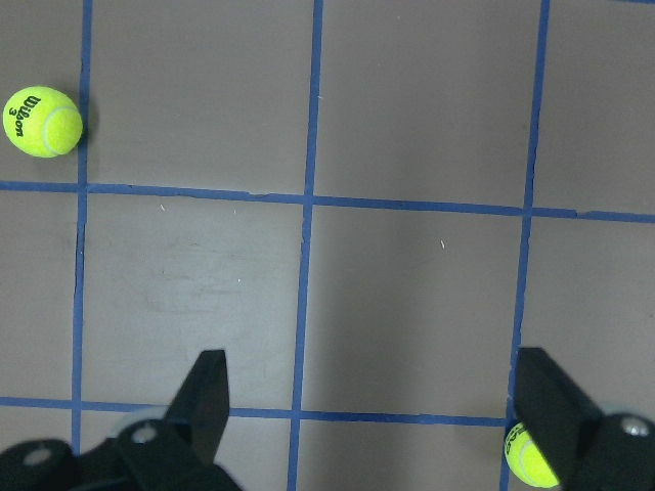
[request] Which is at a greater distance from the camera, the point at <537, 411> or the point at <377, 234>?
[reply] The point at <377, 234>
[request] Please report the distance between the lens and the point at <235, 179>. (Unit: inches) Round it. Say it as you would aloud.
[reply] Twenty inches
[request] Range to the point at <44, 180>, in inches? Round it. Say it as you would aloud.
[reply] Twenty inches
[request] is the point at <358, 61> closer than 9 inches to the camera
True or false?
[reply] False
[request] Please verify whether the lens is less than 10 inches from the point at <190, 181>. True or false?
[reply] False
[request] Estimate how far from the lens the point at <145, 152> is. (Unit: inches) Round it. Say it as you would aloud.
[reply] Twenty inches
[request] Distance of the point at <377, 234> relative to the point at <358, 61>, in inches? Round it. Say it as you would aloud.
[reply] Seven inches
[request] What's the 3D distance the point at <44, 180> to the point at <537, 411>, in inches? Round it. Say it as you would aloud.
[reply] Twenty-one inches
